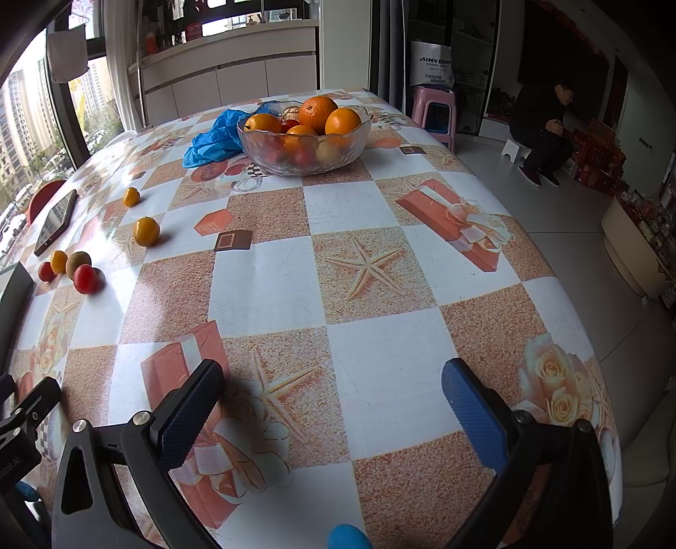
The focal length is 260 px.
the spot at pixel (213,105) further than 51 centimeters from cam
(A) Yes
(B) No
A
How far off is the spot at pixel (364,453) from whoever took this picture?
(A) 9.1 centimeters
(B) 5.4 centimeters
A
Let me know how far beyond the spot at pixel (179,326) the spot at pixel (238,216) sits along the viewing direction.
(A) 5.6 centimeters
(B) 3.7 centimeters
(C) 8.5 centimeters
A
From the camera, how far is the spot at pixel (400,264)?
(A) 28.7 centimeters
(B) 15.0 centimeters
B
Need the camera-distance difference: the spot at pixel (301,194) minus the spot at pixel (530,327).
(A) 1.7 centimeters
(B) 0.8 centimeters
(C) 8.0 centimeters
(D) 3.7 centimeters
C
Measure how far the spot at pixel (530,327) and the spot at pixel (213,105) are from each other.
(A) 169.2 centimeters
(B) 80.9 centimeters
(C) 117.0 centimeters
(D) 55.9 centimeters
A
